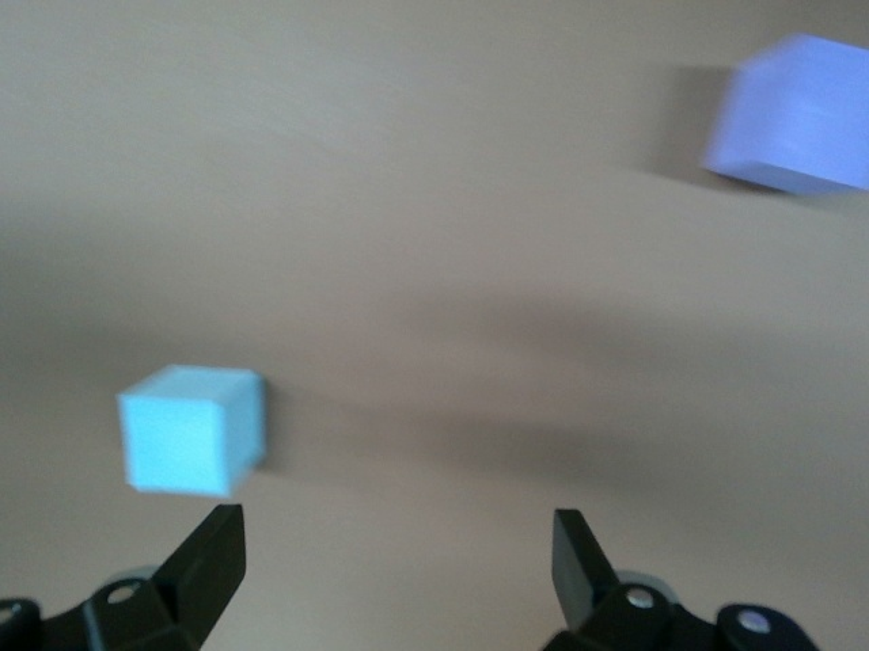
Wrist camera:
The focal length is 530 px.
Question: Along the direction of approach, how far does the purple block at (x=794, y=114) lie ahead of the tips?
Answer: 4.3 inches.

Question: How far sideways must you move the gripper to be aligned with the purple block at (x=794, y=114)?
Answer: 7.4 inches right.

